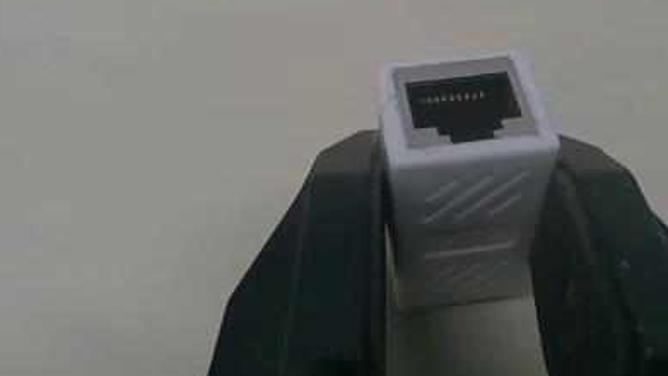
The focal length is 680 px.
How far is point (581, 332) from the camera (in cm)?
6.9
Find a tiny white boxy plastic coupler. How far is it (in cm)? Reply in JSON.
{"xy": [467, 175], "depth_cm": 8.1}
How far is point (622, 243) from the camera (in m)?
0.07
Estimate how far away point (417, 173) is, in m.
0.08
